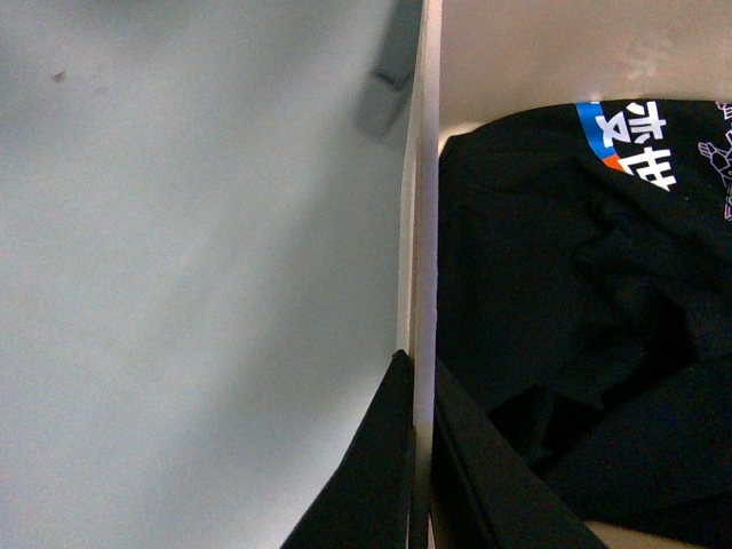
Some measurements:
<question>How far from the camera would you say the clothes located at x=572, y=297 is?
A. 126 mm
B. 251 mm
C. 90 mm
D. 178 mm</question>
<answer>B.</answer>
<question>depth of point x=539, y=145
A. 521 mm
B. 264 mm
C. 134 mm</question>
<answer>B.</answer>
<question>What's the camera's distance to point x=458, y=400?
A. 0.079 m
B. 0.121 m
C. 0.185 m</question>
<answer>A.</answer>
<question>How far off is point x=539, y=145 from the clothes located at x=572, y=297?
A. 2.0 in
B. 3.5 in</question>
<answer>B.</answer>
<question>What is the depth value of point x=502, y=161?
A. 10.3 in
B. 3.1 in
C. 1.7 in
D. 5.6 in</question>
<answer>A.</answer>
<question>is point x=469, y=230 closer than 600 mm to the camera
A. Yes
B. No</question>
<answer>A.</answer>
